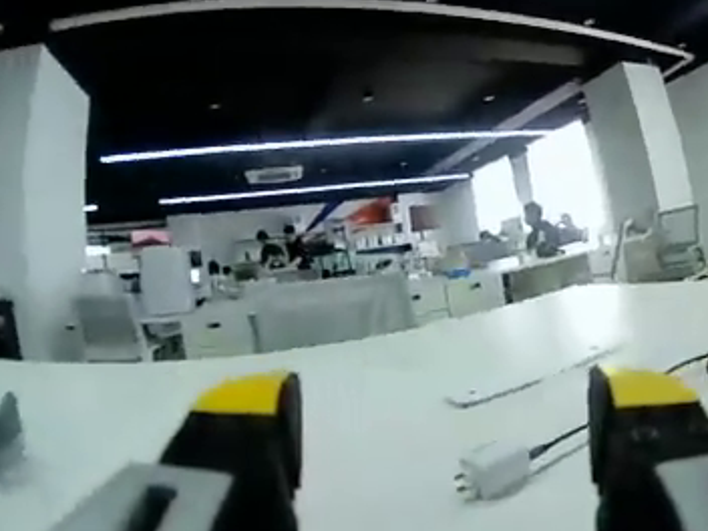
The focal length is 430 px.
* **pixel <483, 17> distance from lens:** 2.88 m
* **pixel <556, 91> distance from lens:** 4.67 m
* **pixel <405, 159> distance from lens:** 5.56 m
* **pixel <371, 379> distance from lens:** 0.72 m
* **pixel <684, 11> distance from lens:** 2.75 m
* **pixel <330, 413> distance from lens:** 0.57 m
